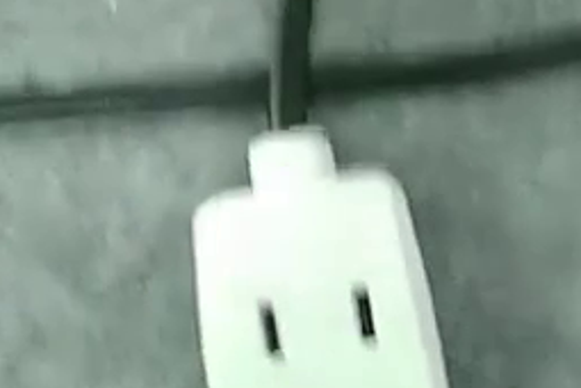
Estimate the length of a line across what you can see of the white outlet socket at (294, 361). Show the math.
True size ~ 3.0 cm
Opposite edges: (206, 379), (438, 332)
Size in the image = sqrt((438 - 206)**2 + (379 - 332)**2) = 237 px
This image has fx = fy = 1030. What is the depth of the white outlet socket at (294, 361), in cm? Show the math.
Distance from the camera = focal length * true size / size in the image = 1030 * 3.0 / 237 = 13.0 cm
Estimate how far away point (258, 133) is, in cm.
14.9
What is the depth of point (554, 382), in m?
0.150
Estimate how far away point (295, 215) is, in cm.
13.0
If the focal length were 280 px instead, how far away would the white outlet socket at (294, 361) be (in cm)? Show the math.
Distance from the camera = focal length * true size / size in the image = 280 * 3.0 / 237 = 3.5 cm
